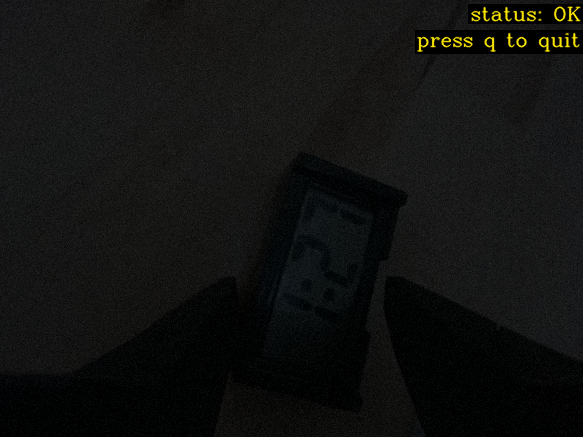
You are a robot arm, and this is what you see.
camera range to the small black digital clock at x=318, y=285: 10.7 cm
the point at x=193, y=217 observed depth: 11.2 cm
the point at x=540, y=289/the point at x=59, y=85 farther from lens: the point at x=540, y=289
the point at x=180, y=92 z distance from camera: 11.7 cm
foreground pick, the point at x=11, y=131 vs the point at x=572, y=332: the point at x=11, y=131
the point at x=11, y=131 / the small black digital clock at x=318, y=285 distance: 9.2 cm
